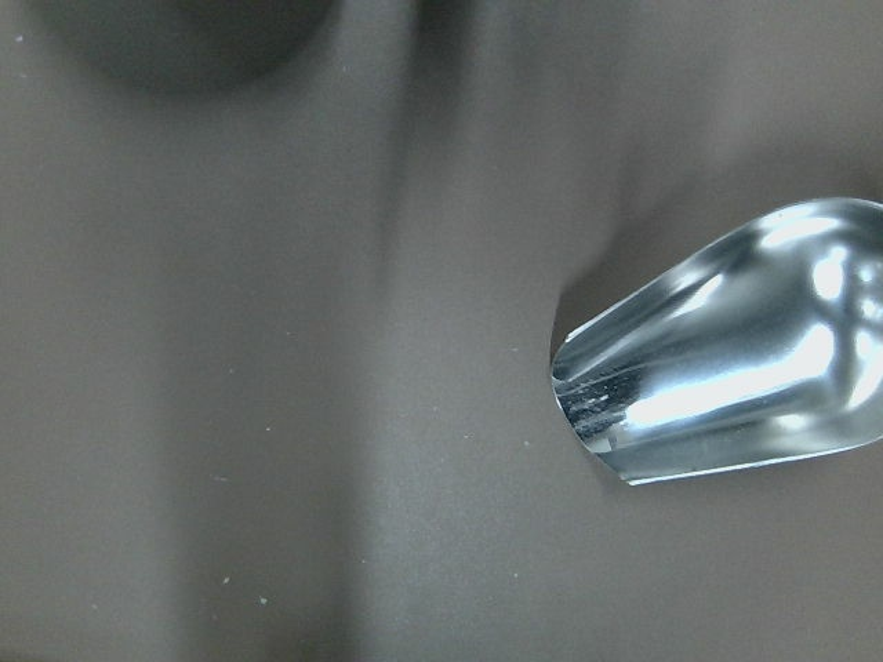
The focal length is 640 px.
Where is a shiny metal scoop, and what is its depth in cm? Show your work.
Pixel: (740, 362)
Edge pixels: (709, 245), (745, 467)
Span in pixels = √((745 - 709)² + (467 - 245)²) = 225 px
Actual span ≈ 9.2 cm
Distance = focal length × actual span / span in pixels = 640 × 9.2 / 225 = 26.2 cm
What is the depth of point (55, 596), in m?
0.297
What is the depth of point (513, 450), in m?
0.282
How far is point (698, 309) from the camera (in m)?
0.250
